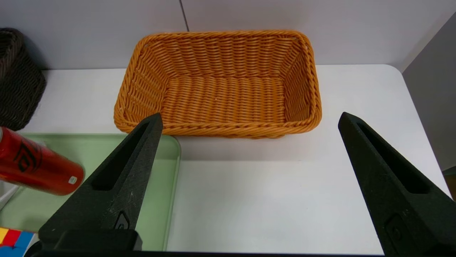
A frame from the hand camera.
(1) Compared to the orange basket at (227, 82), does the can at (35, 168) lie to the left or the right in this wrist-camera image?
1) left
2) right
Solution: 1
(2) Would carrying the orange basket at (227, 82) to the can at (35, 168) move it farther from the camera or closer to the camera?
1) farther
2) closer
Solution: 2
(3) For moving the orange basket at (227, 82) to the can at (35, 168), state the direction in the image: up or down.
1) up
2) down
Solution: 2
